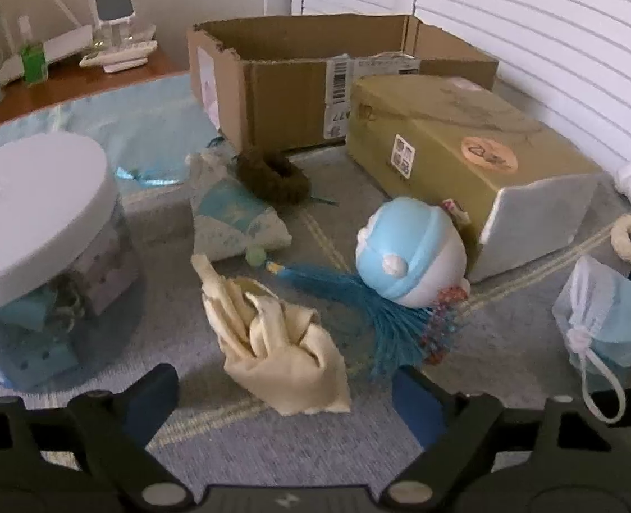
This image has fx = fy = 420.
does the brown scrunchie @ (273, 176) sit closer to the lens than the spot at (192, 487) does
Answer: no
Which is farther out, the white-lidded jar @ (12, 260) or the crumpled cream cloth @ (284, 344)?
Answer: the crumpled cream cloth
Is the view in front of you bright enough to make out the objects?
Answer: Yes, the lighting is a little soft, but the objects are easy to make out.
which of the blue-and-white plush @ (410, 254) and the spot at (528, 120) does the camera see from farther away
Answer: the spot at (528, 120)
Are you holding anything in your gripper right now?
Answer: No, the gripper's jaws are open with nothing held between them.
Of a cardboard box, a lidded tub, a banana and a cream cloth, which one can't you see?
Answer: Banana
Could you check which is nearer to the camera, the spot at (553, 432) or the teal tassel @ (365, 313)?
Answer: the spot at (553, 432)
